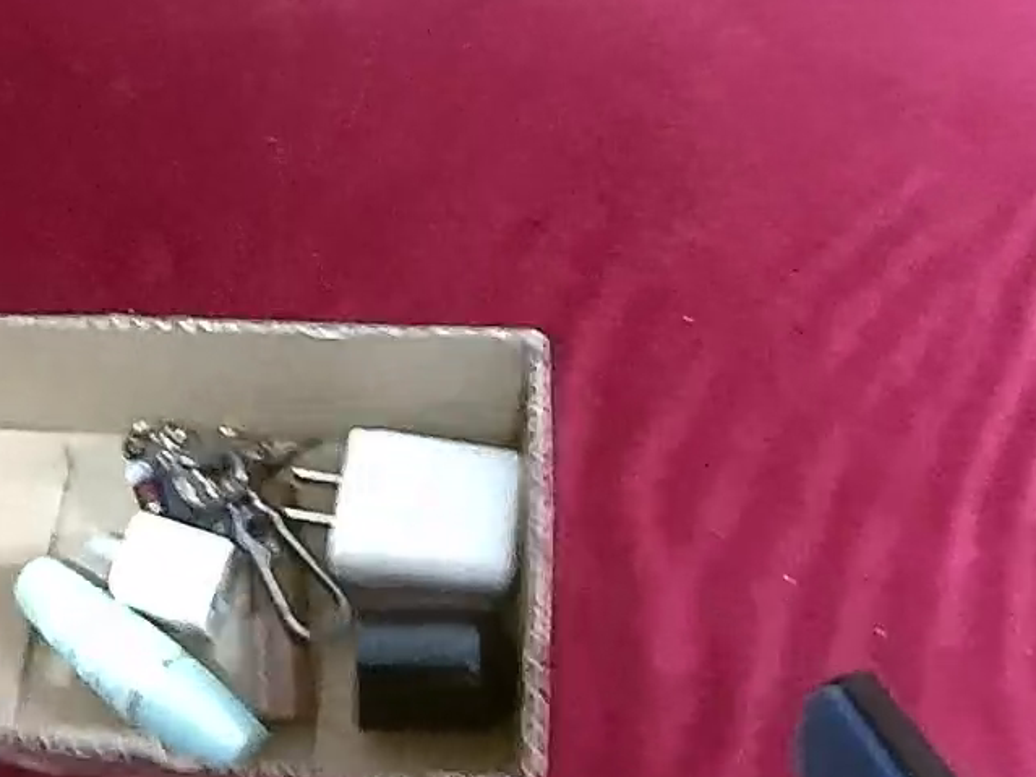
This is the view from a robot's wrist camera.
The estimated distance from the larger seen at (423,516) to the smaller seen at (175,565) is 2.8 in.
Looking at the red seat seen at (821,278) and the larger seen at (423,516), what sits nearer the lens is the larger.
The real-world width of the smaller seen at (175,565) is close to 1.5 in.
